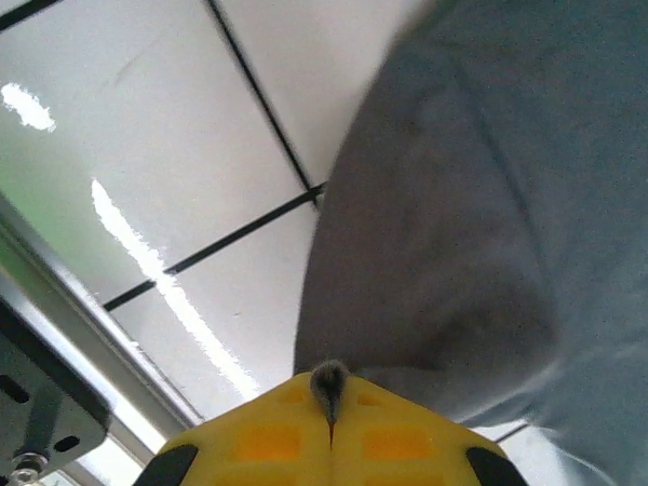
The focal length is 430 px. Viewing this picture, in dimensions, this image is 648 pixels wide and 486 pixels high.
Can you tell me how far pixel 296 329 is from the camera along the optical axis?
198mm

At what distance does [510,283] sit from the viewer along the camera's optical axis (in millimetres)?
211

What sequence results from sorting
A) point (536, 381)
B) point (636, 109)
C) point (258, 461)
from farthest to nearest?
point (536, 381) → point (636, 109) → point (258, 461)

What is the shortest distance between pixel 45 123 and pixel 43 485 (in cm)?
16.7

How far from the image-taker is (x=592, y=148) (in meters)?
0.198

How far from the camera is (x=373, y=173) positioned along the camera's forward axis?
0.179 metres

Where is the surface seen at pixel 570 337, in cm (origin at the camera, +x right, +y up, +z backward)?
(13.9, -5.3, -23.9)

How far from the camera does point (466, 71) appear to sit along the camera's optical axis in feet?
0.563

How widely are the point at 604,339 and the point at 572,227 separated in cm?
8.2

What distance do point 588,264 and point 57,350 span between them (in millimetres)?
257

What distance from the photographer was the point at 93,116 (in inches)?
5.83

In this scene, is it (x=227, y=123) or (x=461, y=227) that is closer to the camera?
(x=227, y=123)

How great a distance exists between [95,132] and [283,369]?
5.12 inches

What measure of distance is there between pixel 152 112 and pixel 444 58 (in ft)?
0.370

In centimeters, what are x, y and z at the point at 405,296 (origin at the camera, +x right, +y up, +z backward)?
(3.8, -2.5, -20.1)

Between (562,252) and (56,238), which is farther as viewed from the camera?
(562,252)

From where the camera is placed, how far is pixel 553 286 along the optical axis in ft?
0.729

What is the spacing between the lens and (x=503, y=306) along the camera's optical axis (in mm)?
213

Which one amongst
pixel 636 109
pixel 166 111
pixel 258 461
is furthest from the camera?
pixel 636 109

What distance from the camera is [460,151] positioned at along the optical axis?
0.184 m

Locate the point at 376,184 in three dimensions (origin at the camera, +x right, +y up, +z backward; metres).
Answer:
(0.022, 0.025, -0.181)

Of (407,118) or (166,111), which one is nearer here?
(166,111)

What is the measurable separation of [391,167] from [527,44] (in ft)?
0.240
